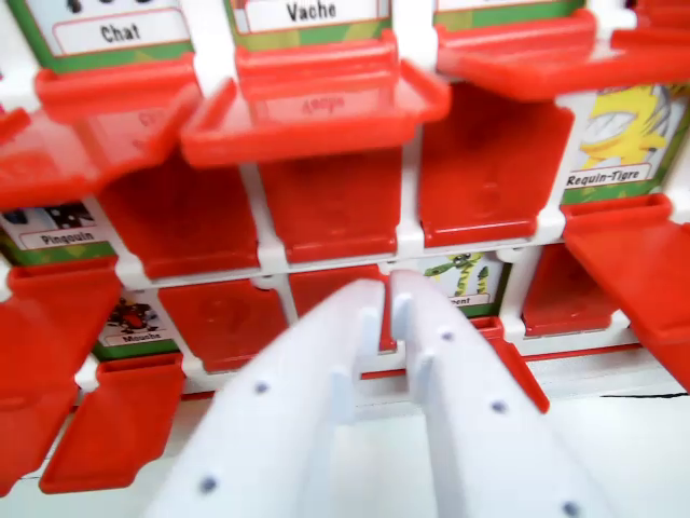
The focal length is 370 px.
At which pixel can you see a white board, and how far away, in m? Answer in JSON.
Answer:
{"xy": [410, 233], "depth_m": 0.084}

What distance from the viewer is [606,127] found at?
78 millimetres

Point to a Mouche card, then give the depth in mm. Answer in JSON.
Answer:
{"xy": [135, 324], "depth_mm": 109}

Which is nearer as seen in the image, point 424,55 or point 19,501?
point 424,55

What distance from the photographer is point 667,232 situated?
0.083 meters

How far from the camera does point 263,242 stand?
0.276 ft

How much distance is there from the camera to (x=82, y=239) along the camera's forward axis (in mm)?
88

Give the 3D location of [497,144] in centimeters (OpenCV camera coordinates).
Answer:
(2.9, -1.9, 7.2)

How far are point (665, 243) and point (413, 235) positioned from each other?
0.176ft

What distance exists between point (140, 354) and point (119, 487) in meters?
0.039

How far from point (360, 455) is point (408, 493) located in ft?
0.063

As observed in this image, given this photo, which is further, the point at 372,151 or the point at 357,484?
the point at 357,484

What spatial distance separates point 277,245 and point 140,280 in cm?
3.2

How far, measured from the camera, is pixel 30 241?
8.7cm

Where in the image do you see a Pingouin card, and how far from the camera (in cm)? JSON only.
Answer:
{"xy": [54, 227], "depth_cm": 8.5}

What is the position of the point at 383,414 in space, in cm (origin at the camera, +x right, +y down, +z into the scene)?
(1.3, 6.0, 13.3)

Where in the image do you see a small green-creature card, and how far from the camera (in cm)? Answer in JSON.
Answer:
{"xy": [466, 275], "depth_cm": 10.5}

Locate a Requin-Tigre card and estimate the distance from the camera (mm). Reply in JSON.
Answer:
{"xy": [620, 135], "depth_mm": 80}

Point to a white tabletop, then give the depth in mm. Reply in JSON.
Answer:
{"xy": [615, 416], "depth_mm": 138}

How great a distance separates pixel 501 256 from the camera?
9.5 cm

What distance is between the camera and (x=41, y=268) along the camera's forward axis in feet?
0.289

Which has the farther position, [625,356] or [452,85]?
[625,356]

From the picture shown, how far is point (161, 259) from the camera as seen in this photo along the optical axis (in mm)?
84
